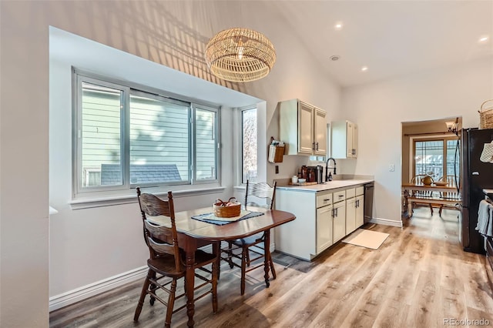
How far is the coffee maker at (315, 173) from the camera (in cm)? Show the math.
Endpoints: (318, 165), (318, 183)
Physical size: about 30.5 cm
Size in the image = 183 - 165 = 18 px
Focal length: about 240 px
Distance = focal length * physical size / size in the image = 240 * 30.5 / 18 = 406.7 cm
